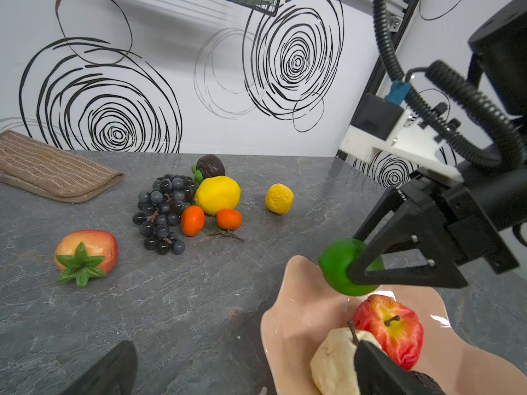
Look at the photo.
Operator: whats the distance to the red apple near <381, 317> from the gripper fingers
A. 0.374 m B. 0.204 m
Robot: B. 0.204 m
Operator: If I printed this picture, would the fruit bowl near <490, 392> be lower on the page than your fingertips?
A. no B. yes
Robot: B. yes
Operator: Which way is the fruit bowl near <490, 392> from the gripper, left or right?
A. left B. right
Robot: B. right
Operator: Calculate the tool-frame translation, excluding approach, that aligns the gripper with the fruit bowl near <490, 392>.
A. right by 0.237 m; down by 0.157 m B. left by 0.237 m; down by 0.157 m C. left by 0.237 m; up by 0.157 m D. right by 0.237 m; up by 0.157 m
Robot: A. right by 0.237 m; down by 0.157 m
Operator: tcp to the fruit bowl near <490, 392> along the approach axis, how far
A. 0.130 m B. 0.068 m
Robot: B. 0.068 m
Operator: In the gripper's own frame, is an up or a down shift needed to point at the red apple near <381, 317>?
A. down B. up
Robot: A. down
